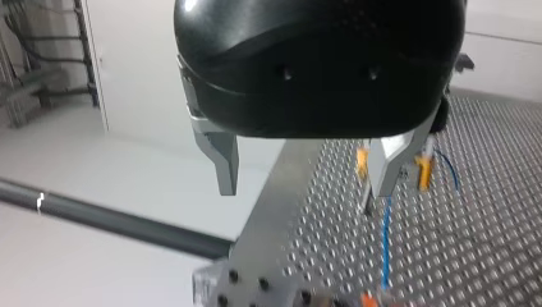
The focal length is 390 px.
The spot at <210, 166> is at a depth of 1756 mm.
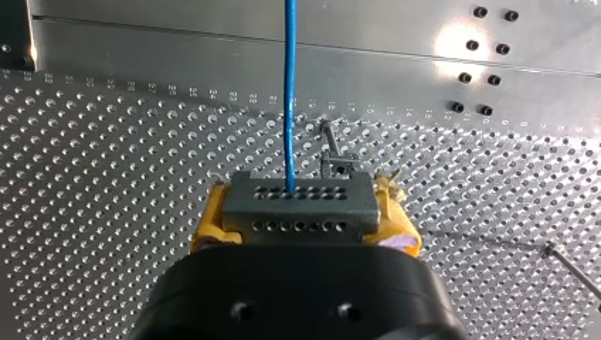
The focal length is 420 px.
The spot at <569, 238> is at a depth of 494 mm.
